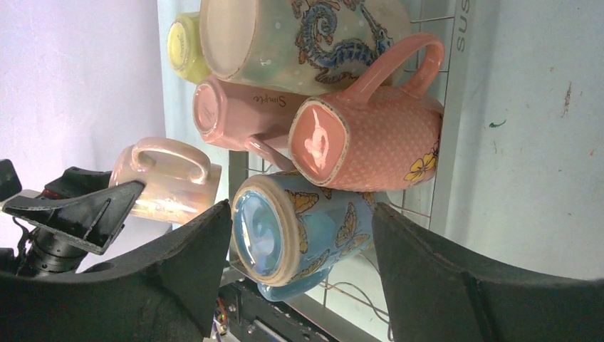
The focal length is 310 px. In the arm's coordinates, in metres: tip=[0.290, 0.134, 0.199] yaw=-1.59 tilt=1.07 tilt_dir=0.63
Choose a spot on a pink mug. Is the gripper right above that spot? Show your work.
Pink mug: at (365, 130)
Going straight down, the gripper lands at: (396, 186)
Offset right in the image ≈ 0.003 m
Offset up in the image ≈ 0.037 m
Image right, in the arm's axes = (cos(yaw), sin(yaw)) = (cos(-1.59), sin(-1.59)) = (-0.019, -1.000)
Image up, in the arm's axes = (-sin(yaw), cos(yaw)) = (1.000, -0.019)
Move = offset right * image right + offset up * image up = 0.003 * (-0.019, -1.000) + 0.037 * (1.000, -0.019) = (0.037, -0.004) m
Target = tip + move = (0.290, 0.134) + (0.037, -0.004) = (0.327, 0.130) m
Distance to move = sqrt(0.037^2 + (-0.004)^2) = 0.037 m
Lined up (within 0.02 m)? 0.037 >= 0.02, so no
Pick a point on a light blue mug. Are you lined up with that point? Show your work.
Light blue mug: at (300, 221)
Going straight down, the gripper lands at: (396, 186)
Offset right in the image ≈ -0.039 m
Offset up in the image ≈ -0.022 m
Image right, in the arm's axes = (cos(yaw), sin(yaw)) = (cos(-1.59), sin(-1.59)) = (-0.019, -1.000)
Image up, in the arm's axes = (-sin(yaw), cos(yaw)) = (1.000, -0.019)
Move = offset right * image right + offset up * image up = -0.039 * (-0.019, -1.000) + (-0.022) * (1.000, -0.019) = (-0.021, 0.039) m
Target = tip + move = (0.290, 0.134) + (-0.021, 0.039) = (0.269, 0.173) m
Distance to move = sqrt((-0.021)^2 + 0.039^2) = 0.044 m
Lined up (within 0.02 m)? 0.044 >= 0.02, so no
